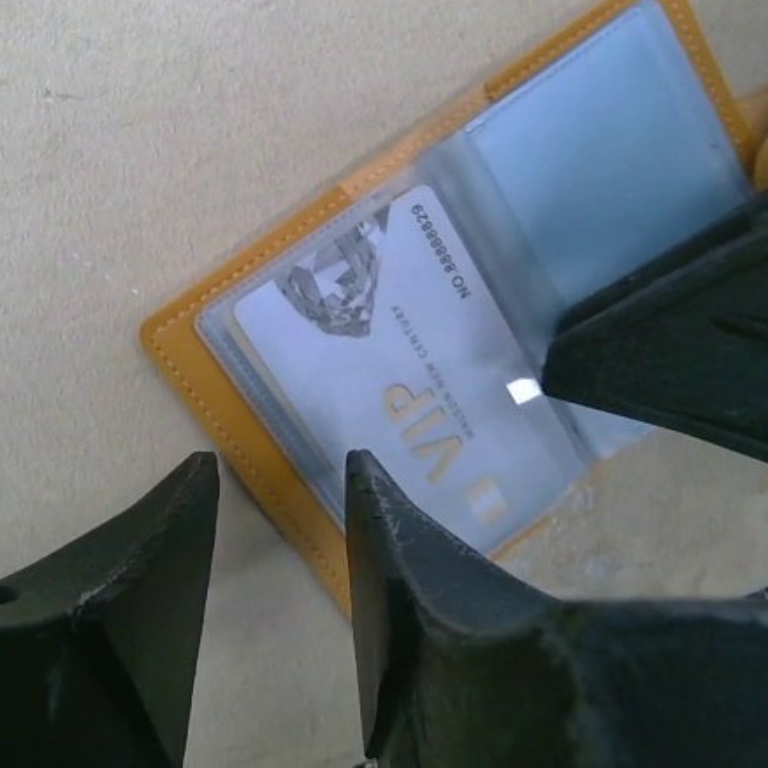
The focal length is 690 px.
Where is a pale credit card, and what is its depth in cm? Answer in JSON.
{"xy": [385, 347], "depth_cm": 16.8}
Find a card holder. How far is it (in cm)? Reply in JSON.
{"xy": [494, 160], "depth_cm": 16.8}
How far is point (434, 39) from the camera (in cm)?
16.2
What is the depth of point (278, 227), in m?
0.16
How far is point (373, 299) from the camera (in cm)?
16.6
